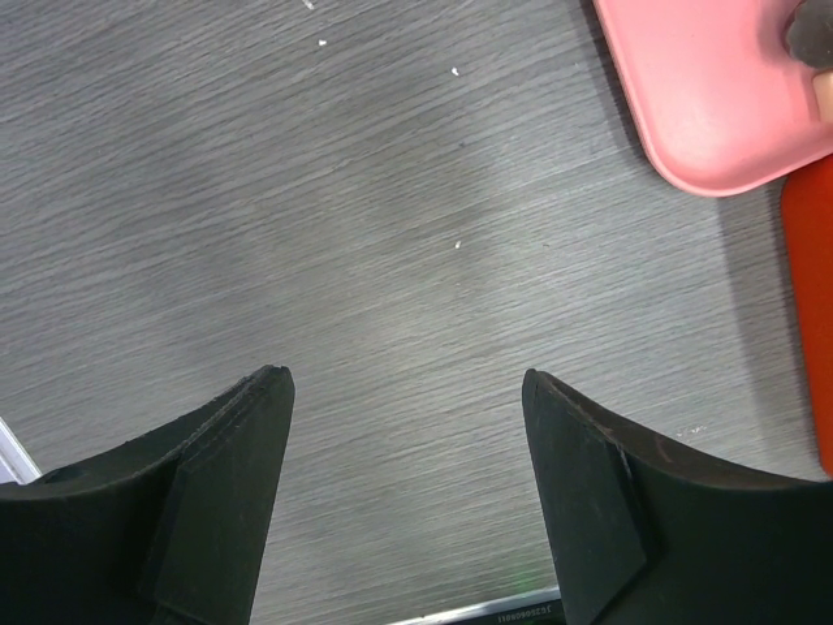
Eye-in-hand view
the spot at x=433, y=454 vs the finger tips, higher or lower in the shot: Lower.
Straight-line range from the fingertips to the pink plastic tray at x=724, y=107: 17.4 cm.
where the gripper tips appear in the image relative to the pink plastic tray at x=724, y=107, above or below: Below.
